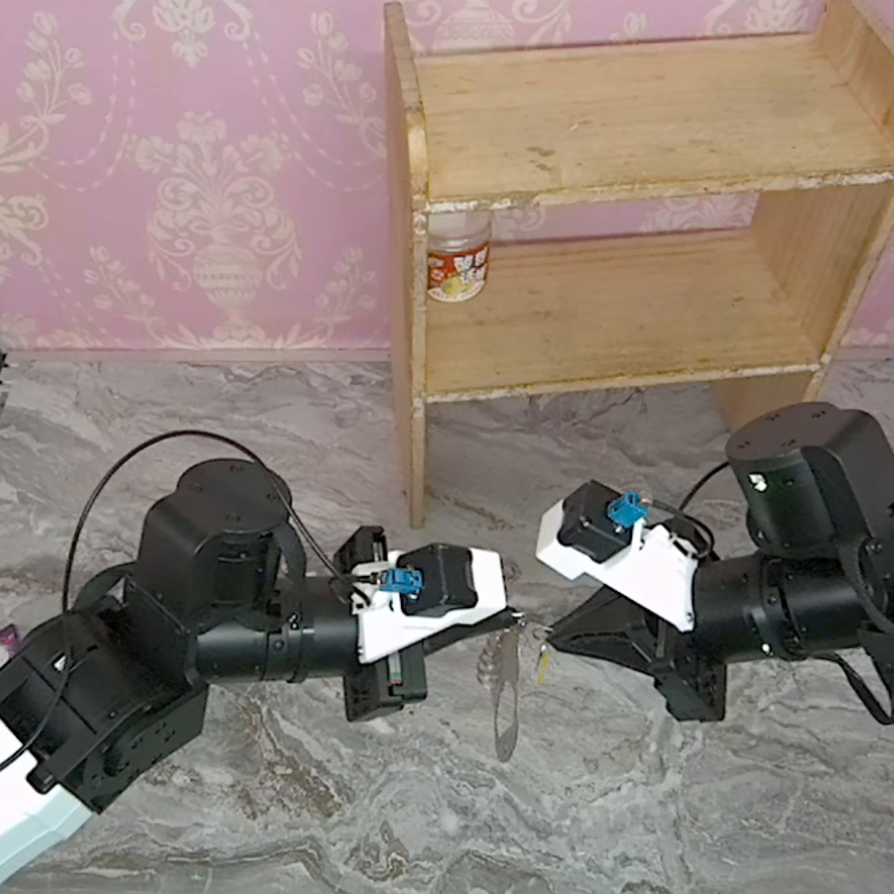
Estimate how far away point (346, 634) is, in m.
0.54
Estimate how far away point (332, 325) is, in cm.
123.9
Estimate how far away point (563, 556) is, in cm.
52.2
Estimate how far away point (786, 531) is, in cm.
48.5
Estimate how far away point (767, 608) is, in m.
0.51
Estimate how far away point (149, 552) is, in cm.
47.4
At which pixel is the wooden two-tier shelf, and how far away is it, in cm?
(749, 321), 97.1 cm
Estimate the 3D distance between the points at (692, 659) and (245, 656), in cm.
24.1
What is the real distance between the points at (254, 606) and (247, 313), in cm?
77.3
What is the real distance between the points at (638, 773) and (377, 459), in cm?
44.4
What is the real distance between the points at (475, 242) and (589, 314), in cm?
13.9
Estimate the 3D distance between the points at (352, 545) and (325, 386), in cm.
65.2
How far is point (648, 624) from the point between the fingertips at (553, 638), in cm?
8.3
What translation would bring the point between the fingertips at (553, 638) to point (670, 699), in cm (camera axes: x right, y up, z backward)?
5.6, -2.3, 6.3
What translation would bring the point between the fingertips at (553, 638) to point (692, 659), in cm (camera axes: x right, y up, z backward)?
6.4, 0.4, 8.1
